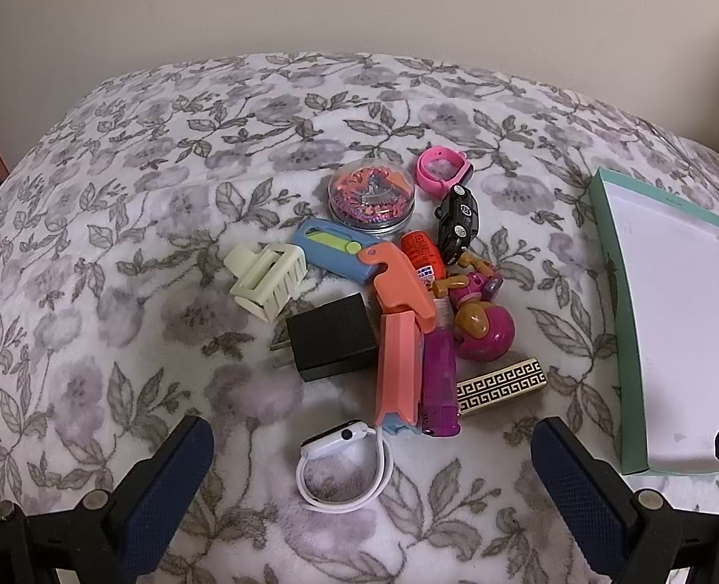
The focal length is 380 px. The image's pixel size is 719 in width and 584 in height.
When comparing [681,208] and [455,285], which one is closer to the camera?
[455,285]

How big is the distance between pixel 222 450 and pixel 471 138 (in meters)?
0.379

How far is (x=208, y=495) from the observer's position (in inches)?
7.76

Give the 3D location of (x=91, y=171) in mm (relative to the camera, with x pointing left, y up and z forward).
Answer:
(357, 165, 390)

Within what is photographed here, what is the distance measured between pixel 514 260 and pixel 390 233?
0.341 feet

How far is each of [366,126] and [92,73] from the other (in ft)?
2.386

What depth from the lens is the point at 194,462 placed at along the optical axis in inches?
3.63

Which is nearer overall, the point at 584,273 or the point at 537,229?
the point at 584,273

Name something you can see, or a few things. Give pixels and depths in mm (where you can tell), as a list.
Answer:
- flowered blanket (126, 233): 319 mm
- pink band (441, 169)
- patterned gold box (501, 385): 219 mm
- black charger (331, 335): 228 mm
- pink ball toy (485, 326): 218 mm
- round tin (371, 195): 295 mm

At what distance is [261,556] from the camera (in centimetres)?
17.8

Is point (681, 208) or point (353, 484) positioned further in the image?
point (681, 208)

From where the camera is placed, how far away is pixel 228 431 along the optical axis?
0.220 m

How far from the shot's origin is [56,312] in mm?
273

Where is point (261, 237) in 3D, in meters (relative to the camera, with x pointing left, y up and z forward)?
(0.082, 0.046, 0.307)

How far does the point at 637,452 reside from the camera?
178 mm

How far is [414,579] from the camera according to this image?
0.169 m

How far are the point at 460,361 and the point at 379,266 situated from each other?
0.282ft

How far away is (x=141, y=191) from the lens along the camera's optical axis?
354mm
